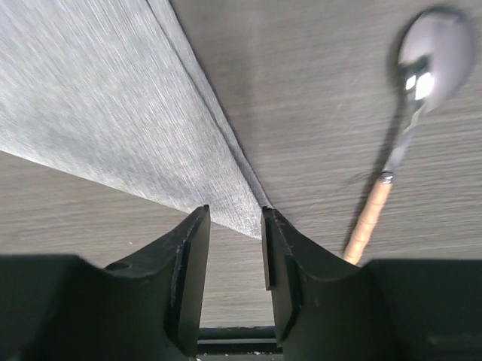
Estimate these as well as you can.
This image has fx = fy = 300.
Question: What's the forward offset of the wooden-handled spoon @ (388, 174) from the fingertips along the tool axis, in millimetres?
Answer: Estimated 39 mm.

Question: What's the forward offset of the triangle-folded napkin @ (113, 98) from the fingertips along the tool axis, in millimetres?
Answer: Estimated 72 mm.

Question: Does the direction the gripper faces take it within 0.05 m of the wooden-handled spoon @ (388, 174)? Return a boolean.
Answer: false

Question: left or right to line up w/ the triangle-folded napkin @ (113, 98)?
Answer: Should be left.

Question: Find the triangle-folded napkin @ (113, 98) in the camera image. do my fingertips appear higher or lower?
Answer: In the camera image, the fingertips appear lower than the triangle-folded napkin @ (113, 98).

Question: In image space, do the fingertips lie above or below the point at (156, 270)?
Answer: The fingertips appear above the point at (156, 270) in the image.

